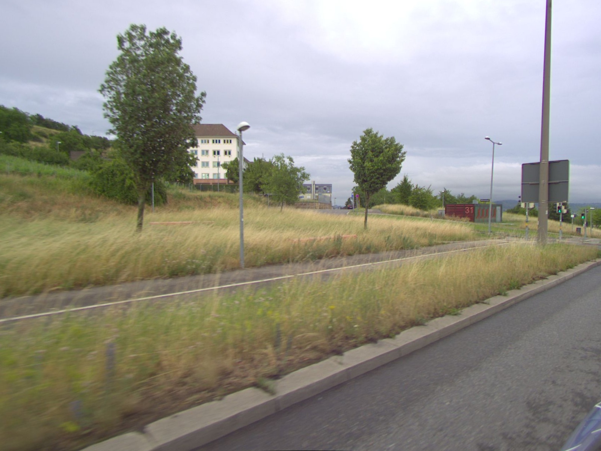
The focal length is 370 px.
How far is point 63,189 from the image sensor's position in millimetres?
32299

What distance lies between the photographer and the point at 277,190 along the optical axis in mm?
37631

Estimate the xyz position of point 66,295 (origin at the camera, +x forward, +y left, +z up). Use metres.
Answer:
(7.50, 4.64, -1.34)

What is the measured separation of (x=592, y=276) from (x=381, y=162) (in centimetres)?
1192

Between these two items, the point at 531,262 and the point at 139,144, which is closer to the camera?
the point at 531,262

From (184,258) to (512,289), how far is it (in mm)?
7805

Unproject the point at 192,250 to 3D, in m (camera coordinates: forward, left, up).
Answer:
(10.96, 3.13, -0.71)

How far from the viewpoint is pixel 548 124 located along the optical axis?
16.2 m

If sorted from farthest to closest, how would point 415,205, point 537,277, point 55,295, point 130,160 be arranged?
1. point 415,205
2. point 130,160
3. point 537,277
4. point 55,295

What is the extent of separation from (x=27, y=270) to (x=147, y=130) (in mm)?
5824

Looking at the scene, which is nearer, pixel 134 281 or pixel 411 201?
pixel 134 281

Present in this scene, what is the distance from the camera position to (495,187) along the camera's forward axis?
33568mm

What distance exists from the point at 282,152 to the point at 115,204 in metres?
16.4

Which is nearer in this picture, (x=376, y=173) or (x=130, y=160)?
(x=130, y=160)

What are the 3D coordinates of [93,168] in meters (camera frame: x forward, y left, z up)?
(35.95, 19.72, 5.25)

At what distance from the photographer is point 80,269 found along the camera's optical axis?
855 centimetres

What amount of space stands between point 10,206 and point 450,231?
97.8 feet

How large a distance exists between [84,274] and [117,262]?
0.80m

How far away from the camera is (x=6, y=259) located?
813 cm

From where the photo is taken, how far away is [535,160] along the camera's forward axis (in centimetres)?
1702

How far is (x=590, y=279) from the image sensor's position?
9.69 metres

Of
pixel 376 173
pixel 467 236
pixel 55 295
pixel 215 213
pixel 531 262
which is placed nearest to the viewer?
pixel 55 295

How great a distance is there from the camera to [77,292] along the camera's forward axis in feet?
25.4
